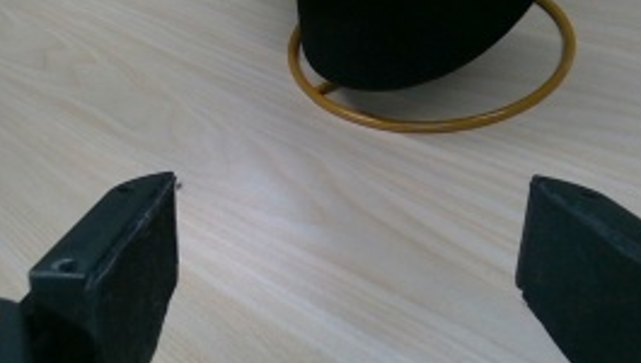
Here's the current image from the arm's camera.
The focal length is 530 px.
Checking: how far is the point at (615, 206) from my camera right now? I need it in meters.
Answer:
I'd estimate 0.088 meters.
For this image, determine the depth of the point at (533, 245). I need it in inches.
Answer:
Its depth is about 3.9 inches.
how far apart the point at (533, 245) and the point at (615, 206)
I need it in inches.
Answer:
Approximately 0.6 inches.
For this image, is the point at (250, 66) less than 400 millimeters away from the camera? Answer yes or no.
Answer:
yes
